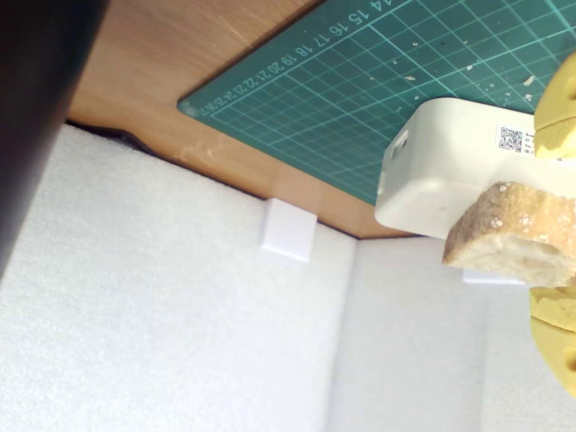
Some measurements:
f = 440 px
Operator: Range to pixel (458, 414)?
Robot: It's roughly 493 mm from the lens.
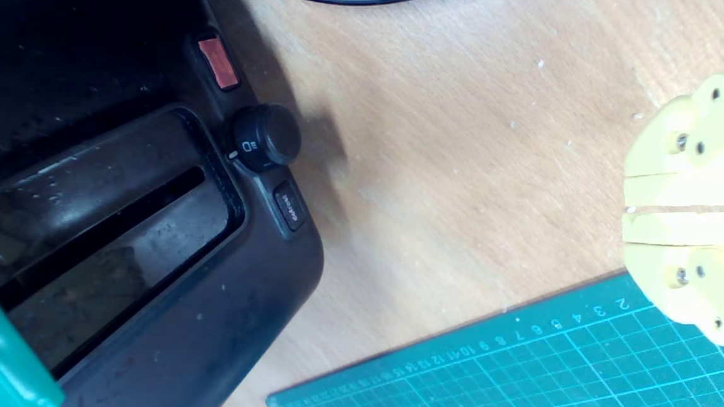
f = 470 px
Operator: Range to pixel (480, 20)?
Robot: It's roughly 240 mm from the lens.
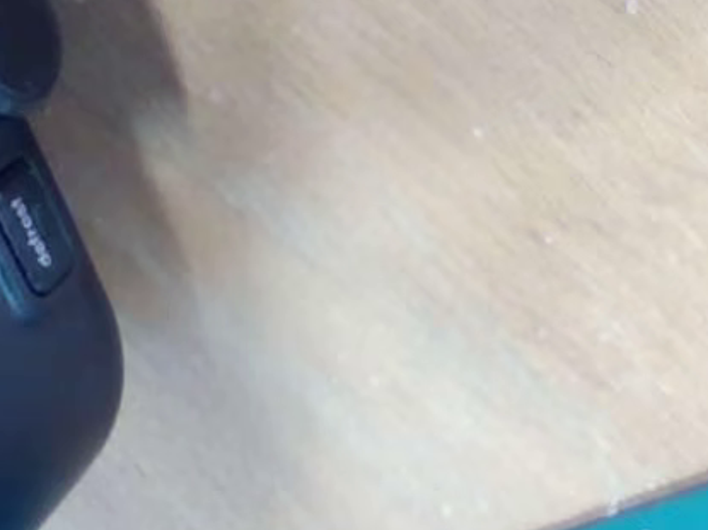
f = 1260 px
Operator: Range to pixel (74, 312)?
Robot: It's roughly 285 mm from the lens.
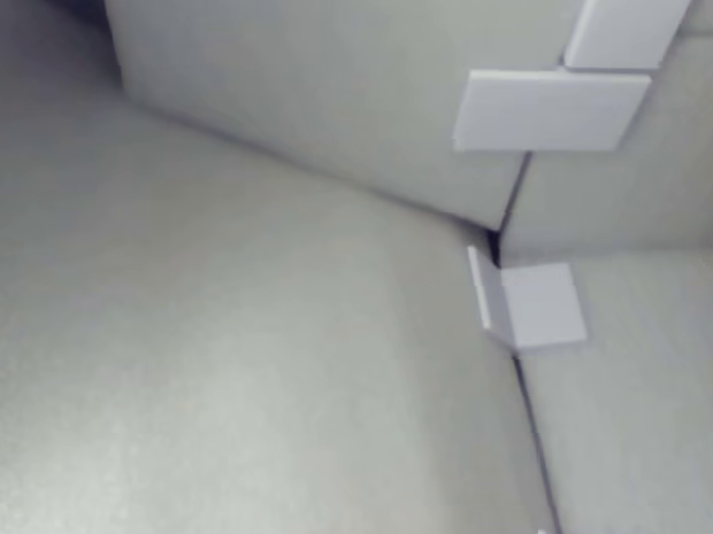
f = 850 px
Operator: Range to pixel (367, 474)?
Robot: It's roughly 489 mm from the lens.
